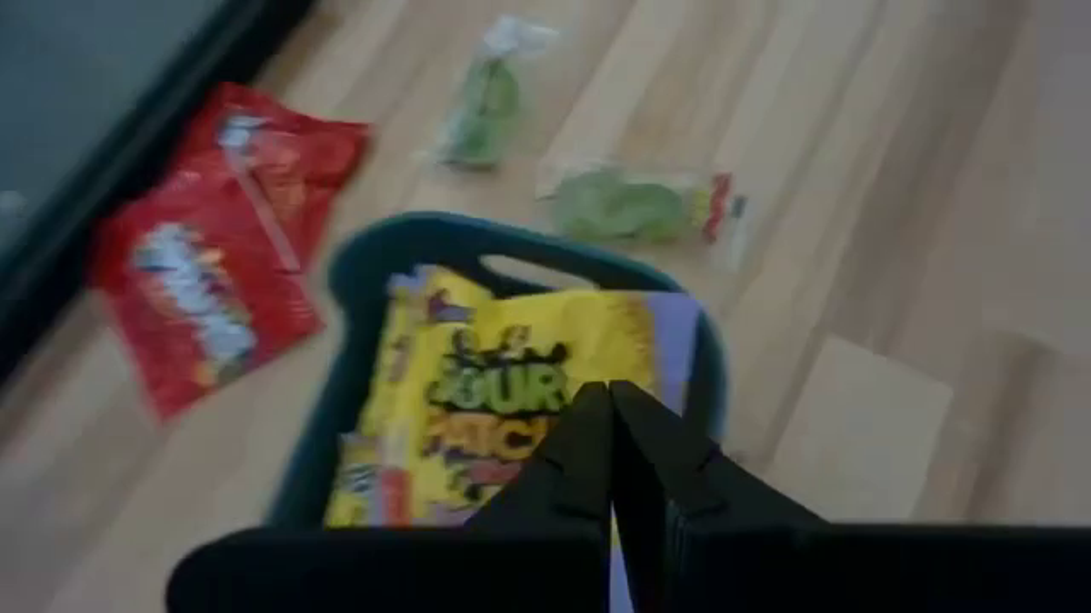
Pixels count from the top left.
[INFO] the red packet at (210,307) width (real): 0.065 meters
[INFO] which nearer the red packet at (210,307) vs the teal bin: The teal bin
[INFO] range the red packet at (210,307) to the teal bin at (445,239): 0.109 meters
